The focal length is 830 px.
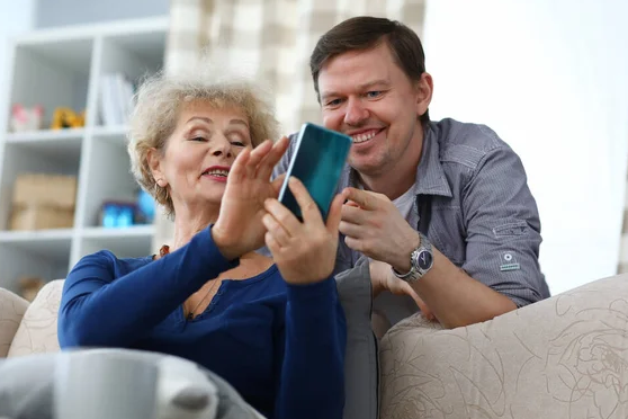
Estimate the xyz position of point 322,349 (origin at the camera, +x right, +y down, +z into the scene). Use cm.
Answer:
(1, 20, 119)

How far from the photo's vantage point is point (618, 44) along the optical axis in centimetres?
310

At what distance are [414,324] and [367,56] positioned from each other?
0.66m

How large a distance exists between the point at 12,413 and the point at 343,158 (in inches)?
21.4

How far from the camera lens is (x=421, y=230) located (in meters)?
1.82

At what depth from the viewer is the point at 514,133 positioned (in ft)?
10.3

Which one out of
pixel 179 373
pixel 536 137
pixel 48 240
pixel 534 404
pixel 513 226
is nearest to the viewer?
pixel 179 373

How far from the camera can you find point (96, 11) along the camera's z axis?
4208 millimetres

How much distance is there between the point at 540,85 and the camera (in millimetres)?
3159

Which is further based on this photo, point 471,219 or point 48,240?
point 48,240

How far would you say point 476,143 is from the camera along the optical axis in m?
1.83

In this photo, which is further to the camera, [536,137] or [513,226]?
[536,137]

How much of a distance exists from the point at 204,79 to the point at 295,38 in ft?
6.32

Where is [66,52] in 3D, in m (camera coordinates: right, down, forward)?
(-1.19, -0.76, 4.01)

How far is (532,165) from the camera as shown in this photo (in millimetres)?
3095

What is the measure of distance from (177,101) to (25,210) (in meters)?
2.39

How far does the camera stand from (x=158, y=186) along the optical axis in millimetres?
1684

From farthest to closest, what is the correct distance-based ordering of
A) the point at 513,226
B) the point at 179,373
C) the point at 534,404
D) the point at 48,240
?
1. the point at 48,240
2. the point at 513,226
3. the point at 534,404
4. the point at 179,373

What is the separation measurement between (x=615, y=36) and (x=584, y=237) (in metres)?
0.76

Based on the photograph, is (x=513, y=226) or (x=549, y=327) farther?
(x=513, y=226)

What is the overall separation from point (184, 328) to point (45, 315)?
1.61 ft

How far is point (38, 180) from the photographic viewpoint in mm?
3770

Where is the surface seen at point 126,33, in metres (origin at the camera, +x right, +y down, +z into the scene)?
(-0.85, -0.80, 3.77)
